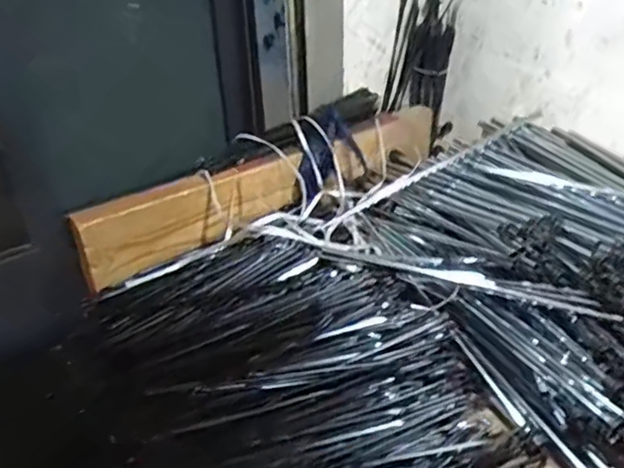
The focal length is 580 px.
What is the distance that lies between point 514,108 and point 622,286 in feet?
1.421

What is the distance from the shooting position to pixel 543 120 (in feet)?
2.767

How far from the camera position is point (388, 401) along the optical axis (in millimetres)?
546

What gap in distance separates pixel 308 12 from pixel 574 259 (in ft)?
1.541

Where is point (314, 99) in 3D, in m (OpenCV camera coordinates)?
(0.003, -0.200, 0.862)

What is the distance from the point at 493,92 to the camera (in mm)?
923

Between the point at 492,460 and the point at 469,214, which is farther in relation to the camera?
the point at 469,214

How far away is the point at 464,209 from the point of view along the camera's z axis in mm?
798

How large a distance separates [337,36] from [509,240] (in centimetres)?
41.4

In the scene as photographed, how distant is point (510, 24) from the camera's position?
0.851 meters

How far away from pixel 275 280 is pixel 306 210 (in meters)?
0.132

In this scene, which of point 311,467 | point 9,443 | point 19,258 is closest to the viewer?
point 311,467

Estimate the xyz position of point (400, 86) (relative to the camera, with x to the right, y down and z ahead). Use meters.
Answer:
(0.146, -0.244, 0.959)

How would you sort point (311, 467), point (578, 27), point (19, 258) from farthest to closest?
point (19, 258) → point (578, 27) → point (311, 467)

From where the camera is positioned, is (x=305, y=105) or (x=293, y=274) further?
(x=305, y=105)

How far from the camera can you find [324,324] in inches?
23.72

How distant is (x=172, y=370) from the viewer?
0.588 meters

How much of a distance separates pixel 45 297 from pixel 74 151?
0.300 m

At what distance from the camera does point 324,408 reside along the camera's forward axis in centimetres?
54.6

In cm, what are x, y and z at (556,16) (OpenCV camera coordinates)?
(33.7, -30.0, 79.5)

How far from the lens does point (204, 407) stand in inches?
21.49

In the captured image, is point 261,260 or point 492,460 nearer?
point 492,460

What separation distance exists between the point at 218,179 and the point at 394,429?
1.314ft
